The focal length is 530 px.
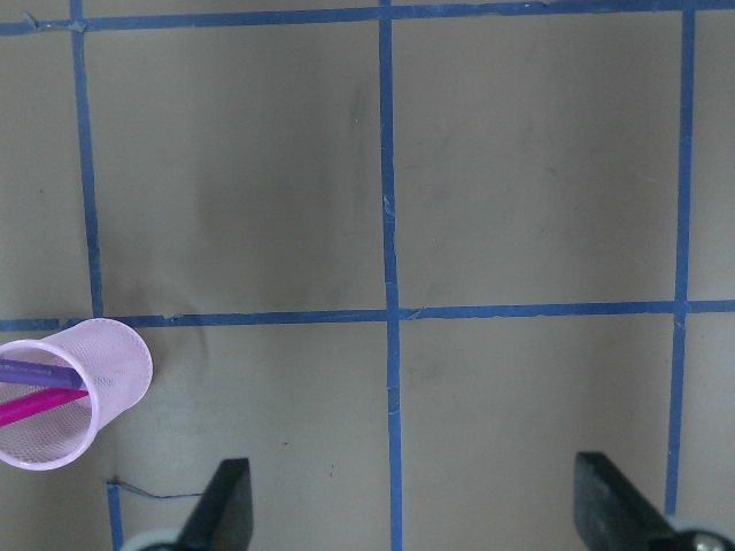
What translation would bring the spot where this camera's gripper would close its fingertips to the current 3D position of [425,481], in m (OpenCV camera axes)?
(0.036, 0.121, 0.304)

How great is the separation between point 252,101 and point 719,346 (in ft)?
1.432

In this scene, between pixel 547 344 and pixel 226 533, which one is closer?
pixel 226 533

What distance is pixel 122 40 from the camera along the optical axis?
42.3cm

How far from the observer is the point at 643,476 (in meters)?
0.461

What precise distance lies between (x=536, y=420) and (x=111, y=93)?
1.453ft

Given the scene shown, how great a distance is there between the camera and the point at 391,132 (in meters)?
0.430

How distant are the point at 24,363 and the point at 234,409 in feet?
0.529

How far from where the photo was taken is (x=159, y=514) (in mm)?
470

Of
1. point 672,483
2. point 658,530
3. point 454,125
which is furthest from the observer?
point 672,483

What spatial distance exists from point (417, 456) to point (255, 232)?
0.235 m

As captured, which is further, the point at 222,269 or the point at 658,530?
the point at 222,269

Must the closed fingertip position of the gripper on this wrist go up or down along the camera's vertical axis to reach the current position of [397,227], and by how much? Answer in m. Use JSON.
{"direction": "up", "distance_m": 0.097}

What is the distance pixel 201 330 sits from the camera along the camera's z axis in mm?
450

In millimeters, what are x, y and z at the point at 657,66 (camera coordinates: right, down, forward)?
(228, -166, 422)

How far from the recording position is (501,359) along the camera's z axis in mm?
450

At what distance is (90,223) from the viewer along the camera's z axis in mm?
440

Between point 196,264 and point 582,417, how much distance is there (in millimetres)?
350

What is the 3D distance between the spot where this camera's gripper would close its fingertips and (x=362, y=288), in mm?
289

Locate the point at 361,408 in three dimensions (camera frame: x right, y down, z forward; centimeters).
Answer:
(-0.7, 11.3, 45.7)

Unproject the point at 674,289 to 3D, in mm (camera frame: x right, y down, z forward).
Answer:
(253, 12, 442)

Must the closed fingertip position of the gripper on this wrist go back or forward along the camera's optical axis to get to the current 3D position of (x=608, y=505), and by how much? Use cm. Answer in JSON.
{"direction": "back", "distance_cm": 3.6}

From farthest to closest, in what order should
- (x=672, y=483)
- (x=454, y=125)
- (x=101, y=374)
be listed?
(x=672, y=483)
(x=454, y=125)
(x=101, y=374)

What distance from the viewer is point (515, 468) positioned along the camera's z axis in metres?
0.461

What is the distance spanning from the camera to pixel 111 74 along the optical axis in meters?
0.426

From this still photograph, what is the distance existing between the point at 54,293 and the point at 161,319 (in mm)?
92
